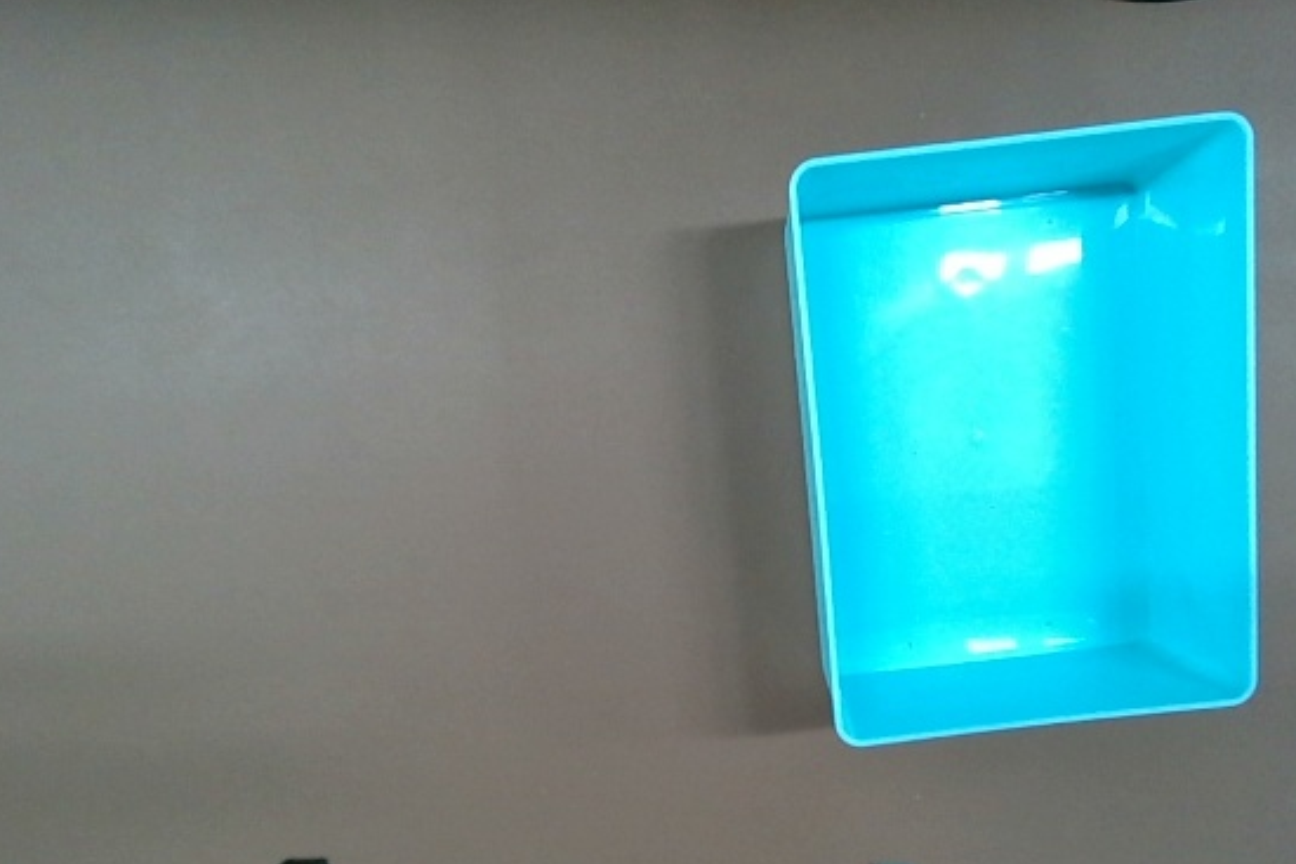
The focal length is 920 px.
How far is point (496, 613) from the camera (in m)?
0.609
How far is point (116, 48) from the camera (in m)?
0.553
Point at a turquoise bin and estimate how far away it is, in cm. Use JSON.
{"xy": [1026, 307], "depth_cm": 57.7}
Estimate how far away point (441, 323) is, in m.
0.579
